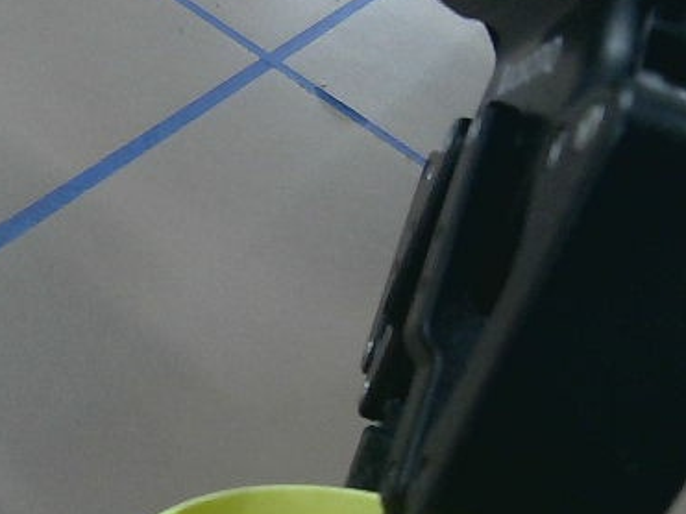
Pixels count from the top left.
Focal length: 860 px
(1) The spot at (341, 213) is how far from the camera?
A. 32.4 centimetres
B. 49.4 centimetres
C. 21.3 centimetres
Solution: B
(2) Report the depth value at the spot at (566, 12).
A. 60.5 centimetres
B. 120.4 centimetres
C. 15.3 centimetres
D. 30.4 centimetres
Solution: C
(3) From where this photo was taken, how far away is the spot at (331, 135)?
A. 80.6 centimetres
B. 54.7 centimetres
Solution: B
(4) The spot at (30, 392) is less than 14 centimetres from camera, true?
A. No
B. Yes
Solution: A
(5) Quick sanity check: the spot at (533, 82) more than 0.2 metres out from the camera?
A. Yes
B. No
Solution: B
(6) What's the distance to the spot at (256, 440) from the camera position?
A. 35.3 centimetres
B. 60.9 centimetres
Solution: A
